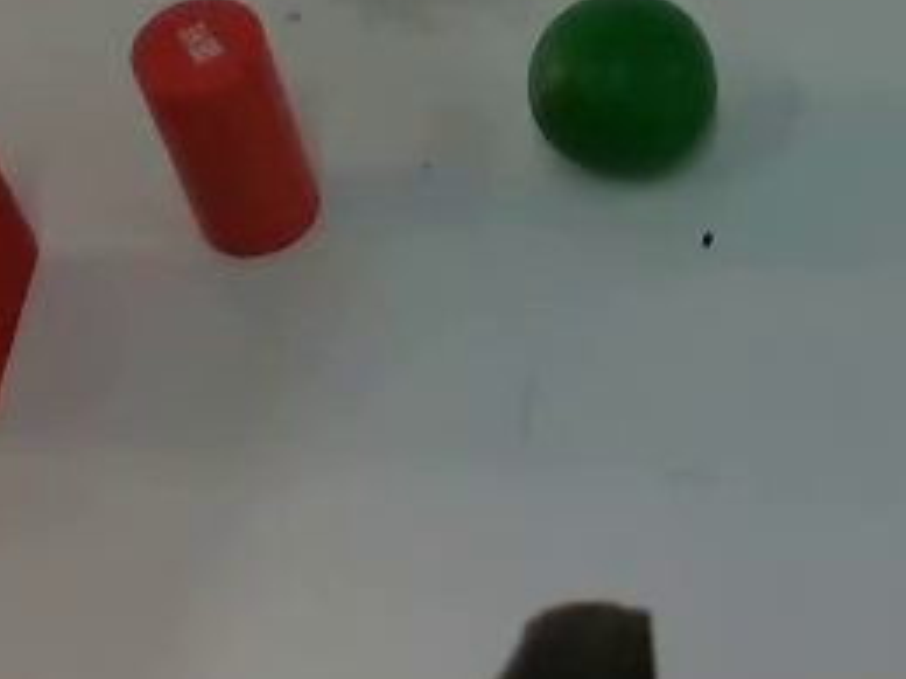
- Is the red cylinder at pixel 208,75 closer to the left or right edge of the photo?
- Left.
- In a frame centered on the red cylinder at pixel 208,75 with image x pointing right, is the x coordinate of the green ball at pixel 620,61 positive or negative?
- Positive.
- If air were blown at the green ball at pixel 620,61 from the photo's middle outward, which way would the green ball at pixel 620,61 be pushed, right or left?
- Right.
